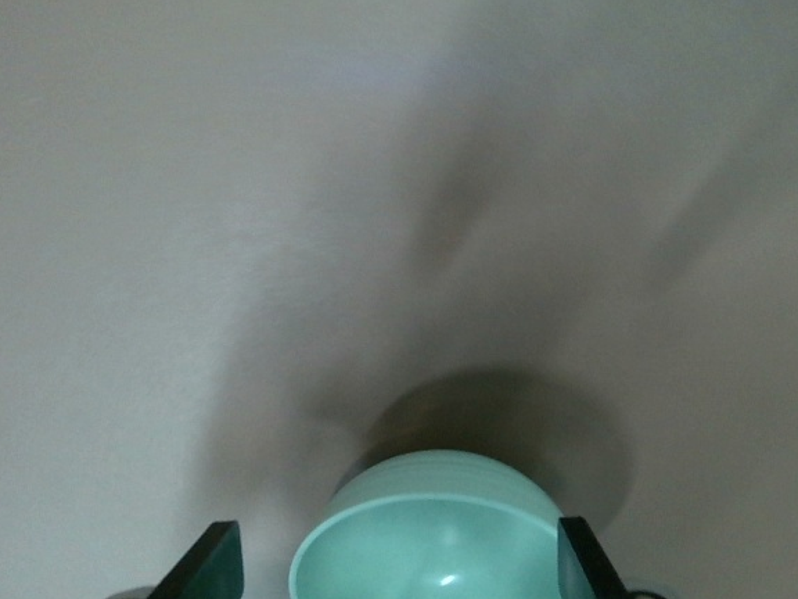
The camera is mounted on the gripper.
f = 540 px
Query: How much more forward travel do the fingers need to be level with the green bowl seen at (428, 562)?
Result: 107 mm
Query: The green bowl seen at (428, 562) relative to the end effector axis, up/down, as seen from the wrist camera?
Result: Down: 75 mm
Query: How much lateral travel brings the tool tip in line with the green bowl seen at (428, 562)?
Result: Right: 8 mm
